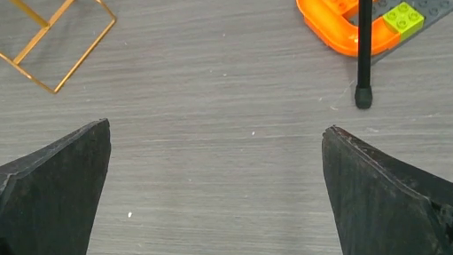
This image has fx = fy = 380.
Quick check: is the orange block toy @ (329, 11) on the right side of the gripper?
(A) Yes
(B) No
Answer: A
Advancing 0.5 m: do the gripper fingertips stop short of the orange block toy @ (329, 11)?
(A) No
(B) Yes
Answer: A
